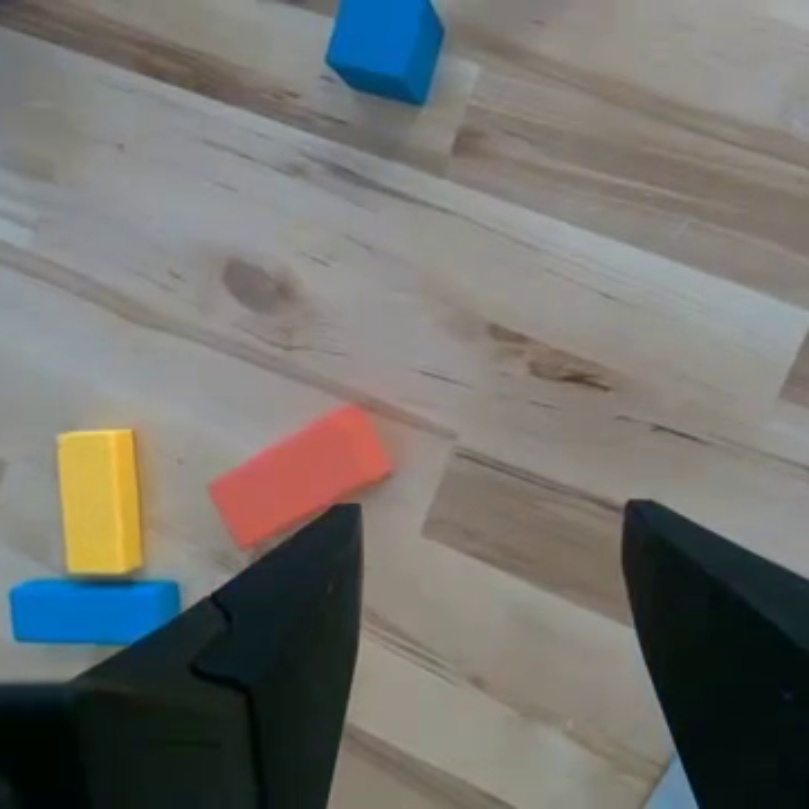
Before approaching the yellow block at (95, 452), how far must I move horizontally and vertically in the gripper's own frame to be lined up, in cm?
To center the yellow block at (95, 452) on the tool axis, the gripper moves 15.1 cm left and 6.9 cm down.
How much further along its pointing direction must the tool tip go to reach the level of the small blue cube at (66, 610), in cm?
Close to 16.5 cm.
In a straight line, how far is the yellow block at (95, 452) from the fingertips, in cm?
24.6 cm in a straight line.
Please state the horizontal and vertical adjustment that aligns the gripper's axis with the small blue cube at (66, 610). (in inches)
It's 6.6 in left and 5.3 in down in the gripper's frame.
